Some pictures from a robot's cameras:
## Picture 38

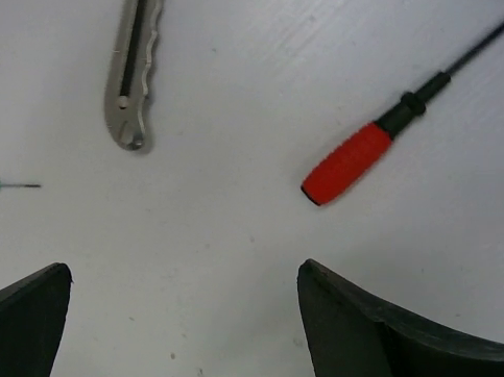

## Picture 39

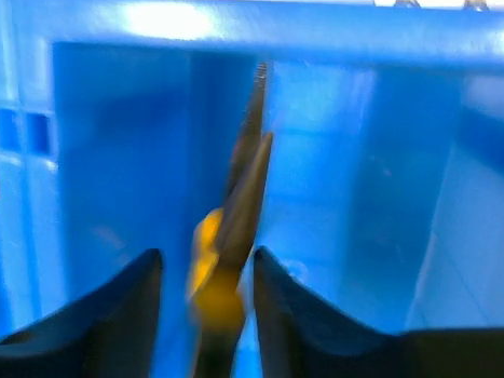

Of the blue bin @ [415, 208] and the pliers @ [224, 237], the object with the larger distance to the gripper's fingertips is the blue bin.
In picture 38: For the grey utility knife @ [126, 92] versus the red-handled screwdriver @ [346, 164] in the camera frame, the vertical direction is up.
